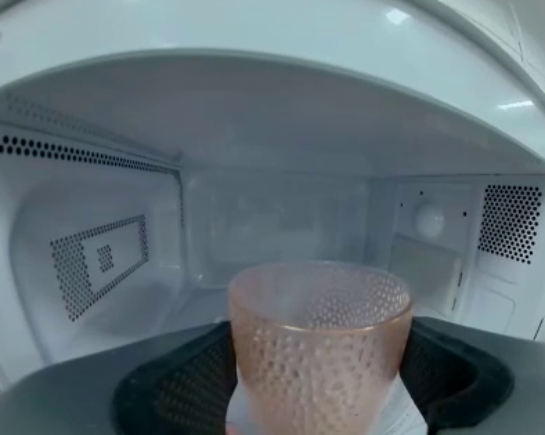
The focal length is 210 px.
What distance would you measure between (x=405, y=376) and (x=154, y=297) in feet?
0.818

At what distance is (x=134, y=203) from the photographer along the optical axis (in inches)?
7.97

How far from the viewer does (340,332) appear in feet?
0.165

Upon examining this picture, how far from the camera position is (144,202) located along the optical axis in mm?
218

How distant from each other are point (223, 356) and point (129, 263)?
17.3 cm

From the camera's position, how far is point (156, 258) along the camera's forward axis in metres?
0.244

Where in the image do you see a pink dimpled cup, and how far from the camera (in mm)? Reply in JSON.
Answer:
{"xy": [321, 365], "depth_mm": 52}

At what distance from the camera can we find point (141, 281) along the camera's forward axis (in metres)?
0.208

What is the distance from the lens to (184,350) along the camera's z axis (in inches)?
2.26

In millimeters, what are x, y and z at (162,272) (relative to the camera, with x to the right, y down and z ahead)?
(-138, 67, 249)

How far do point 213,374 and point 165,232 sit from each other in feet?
0.750

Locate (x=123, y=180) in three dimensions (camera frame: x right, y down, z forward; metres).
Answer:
(-0.138, -0.034, 0.179)

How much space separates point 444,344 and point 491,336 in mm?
17

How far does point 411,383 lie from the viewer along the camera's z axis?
0.182ft

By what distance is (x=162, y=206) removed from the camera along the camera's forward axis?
0.833ft
